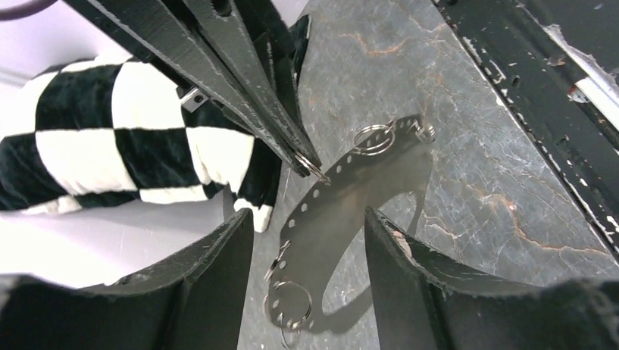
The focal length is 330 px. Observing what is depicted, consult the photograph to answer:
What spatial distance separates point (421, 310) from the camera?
0.232ft

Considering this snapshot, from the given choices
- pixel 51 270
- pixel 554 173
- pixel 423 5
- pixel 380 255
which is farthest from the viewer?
pixel 51 270

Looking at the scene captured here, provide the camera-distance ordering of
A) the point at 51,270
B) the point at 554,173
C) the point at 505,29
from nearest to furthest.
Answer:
1. the point at 554,173
2. the point at 505,29
3. the point at 51,270

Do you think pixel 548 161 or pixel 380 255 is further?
pixel 548 161

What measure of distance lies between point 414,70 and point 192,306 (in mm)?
435

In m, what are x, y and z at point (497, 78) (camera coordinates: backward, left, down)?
(-0.340, -0.198, -0.102)

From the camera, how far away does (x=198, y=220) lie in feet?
2.922

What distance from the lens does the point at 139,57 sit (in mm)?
160

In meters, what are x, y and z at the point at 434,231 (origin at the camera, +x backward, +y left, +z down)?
(-0.366, -0.140, 0.063)

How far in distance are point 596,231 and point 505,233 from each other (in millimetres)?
67

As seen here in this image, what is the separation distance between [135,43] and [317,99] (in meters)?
0.487

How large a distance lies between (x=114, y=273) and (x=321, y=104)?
1.882 ft

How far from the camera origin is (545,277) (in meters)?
0.273

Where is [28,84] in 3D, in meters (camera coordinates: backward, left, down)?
(-0.691, 0.595, -0.192)

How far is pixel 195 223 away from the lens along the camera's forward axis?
87.9 cm

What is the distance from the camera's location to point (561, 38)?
0.294m

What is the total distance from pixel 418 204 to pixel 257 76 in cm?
30.3

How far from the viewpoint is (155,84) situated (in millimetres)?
653

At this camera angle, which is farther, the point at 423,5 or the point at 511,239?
the point at 423,5

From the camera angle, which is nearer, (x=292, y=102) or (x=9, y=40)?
(x=292, y=102)

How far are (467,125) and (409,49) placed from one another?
15.5 cm

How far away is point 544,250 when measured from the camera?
0.908 ft

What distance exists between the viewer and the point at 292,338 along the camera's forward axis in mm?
539
